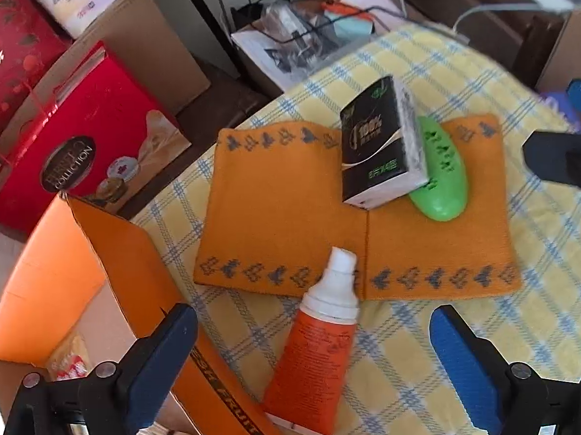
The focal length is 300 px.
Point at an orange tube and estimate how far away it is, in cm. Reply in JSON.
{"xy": [315, 367], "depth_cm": 15.7}
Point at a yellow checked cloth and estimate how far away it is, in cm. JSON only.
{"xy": [559, 259], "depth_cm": 16.4}
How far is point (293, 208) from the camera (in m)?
0.203
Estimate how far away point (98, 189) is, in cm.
41.0
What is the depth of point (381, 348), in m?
0.176
